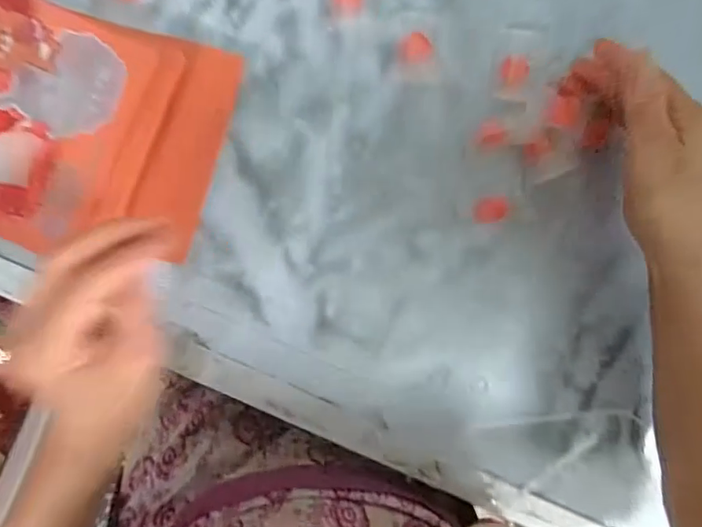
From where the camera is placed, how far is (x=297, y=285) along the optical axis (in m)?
0.357

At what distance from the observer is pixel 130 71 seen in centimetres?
31.2

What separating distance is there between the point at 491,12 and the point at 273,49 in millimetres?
175

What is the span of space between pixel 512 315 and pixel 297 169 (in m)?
0.199

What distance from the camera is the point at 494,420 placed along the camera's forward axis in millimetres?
372

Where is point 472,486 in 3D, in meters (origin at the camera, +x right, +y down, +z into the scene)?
(0.092, 0.168, 0.369)

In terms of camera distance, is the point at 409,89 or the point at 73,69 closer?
the point at 73,69

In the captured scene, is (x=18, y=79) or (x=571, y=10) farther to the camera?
(x=571, y=10)

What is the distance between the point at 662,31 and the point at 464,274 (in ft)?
0.853

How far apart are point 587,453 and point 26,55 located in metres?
0.496

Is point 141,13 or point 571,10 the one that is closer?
point 141,13

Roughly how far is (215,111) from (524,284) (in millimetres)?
265

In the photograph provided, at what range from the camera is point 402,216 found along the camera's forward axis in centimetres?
36.4

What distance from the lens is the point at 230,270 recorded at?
348mm

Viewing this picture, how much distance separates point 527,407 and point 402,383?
0.319ft

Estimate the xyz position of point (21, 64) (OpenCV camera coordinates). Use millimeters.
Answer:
(-222, -134, 308)

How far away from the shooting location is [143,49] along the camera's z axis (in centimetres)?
31.5

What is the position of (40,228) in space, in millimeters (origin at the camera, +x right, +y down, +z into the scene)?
(-208, -23, 307)

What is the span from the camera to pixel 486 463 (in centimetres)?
37.2

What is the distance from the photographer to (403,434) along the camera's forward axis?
0.364m

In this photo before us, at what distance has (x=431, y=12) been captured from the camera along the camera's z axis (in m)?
0.367
